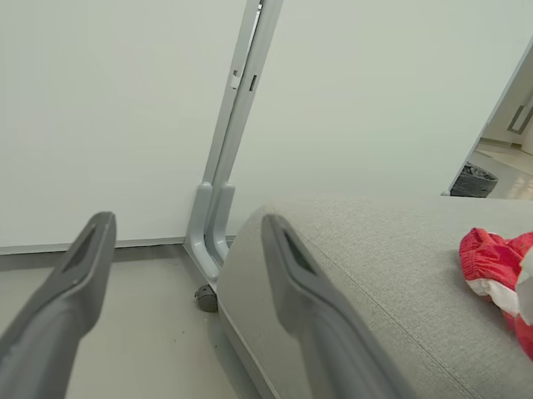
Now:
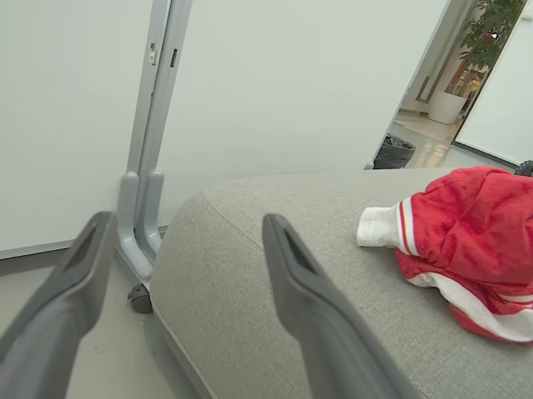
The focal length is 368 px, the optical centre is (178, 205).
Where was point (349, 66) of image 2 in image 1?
[427, 93]
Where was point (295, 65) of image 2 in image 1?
[370, 90]
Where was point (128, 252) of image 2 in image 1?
[198, 256]
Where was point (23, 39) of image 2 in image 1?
[128, 65]
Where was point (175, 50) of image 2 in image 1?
[254, 76]
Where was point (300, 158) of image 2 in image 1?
[371, 181]
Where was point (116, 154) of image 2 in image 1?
[194, 166]
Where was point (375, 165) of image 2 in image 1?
[451, 193]
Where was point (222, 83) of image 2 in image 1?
[297, 105]
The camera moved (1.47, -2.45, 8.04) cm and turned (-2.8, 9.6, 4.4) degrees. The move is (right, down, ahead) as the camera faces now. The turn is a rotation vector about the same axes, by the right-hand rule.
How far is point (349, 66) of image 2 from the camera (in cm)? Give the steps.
In image 1: (427, 93)
Lens distortion: small
Corrected for the turn = (427, 93) rotated by (2.8, -9.6, -4.4) degrees = (340, 69)
Parallax in x = 340 − 349 = -9 px, too small to triangulate
Depth by eye ≈ 103.5 cm
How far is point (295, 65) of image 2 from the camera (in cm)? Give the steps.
In image 1: (370, 90)
Lens distortion: small
Corrected for the turn = (370, 90) rotated by (2.8, -9.6, -4.4) degrees = (290, 67)
Parallax in x = 290 − 295 = -5 px, too small to triangulate
Depth by eye ≈ 91.5 cm
